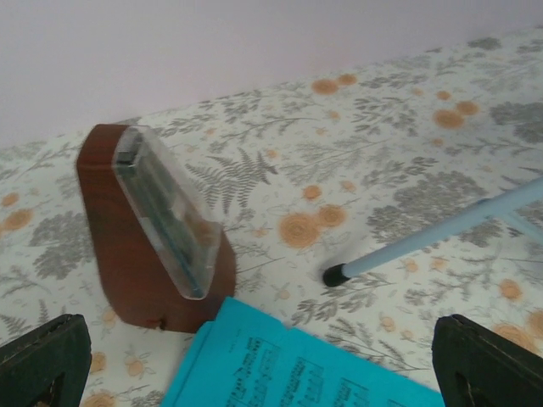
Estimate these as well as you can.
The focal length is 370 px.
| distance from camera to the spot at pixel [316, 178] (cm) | 45 |
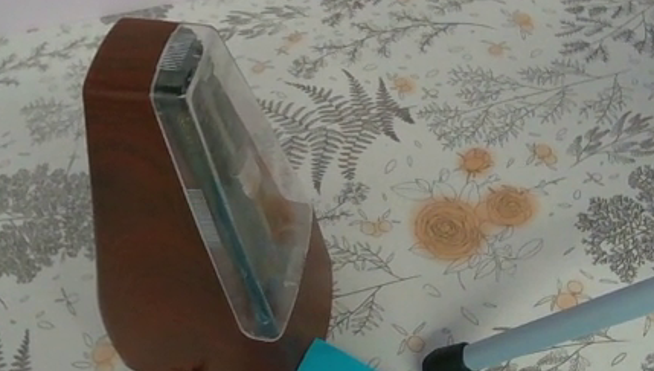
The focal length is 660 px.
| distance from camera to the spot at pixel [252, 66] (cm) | 49 |
